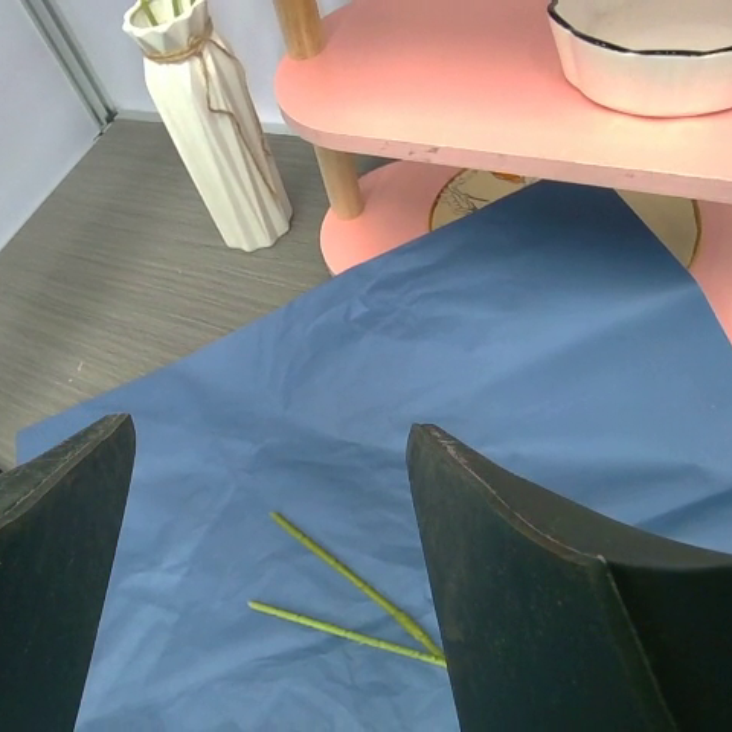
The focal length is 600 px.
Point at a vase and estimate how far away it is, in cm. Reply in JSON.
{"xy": [192, 72], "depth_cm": 46.8}
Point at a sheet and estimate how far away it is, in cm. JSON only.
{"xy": [539, 328], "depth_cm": 42.8}
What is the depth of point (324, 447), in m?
0.480
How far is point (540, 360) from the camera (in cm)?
42.6
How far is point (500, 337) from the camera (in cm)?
43.8
